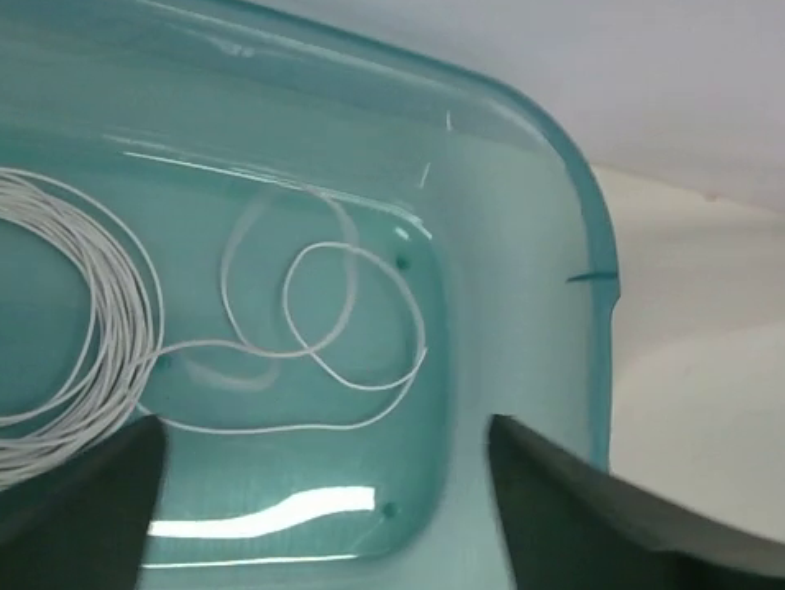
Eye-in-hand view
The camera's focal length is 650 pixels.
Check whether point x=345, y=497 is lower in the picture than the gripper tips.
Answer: Yes.
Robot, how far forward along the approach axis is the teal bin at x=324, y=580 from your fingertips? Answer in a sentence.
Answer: The teal bin at x=324, y=580 lies ahead of the gripper tips, along the gripper axis, by 3.2cm.
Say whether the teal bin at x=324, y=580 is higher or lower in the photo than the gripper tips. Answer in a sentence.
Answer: The teal bin at x=324, y=580 is lower in the photo.
